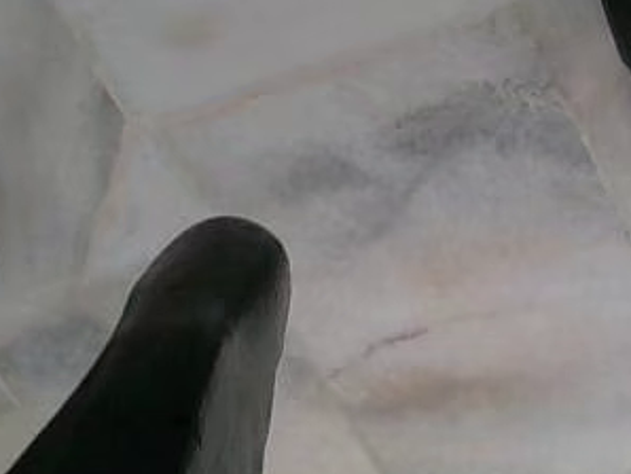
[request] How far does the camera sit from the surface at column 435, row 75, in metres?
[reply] Somewhere near 0.60 m.
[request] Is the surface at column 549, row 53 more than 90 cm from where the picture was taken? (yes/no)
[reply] No
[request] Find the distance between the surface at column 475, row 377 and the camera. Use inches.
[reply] Somewhere near 26 in.
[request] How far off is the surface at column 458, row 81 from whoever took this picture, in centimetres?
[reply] It's 60 cm away.
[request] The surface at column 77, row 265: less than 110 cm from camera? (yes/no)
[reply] Yes
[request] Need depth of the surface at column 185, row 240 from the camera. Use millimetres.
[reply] Close to 98 mm.
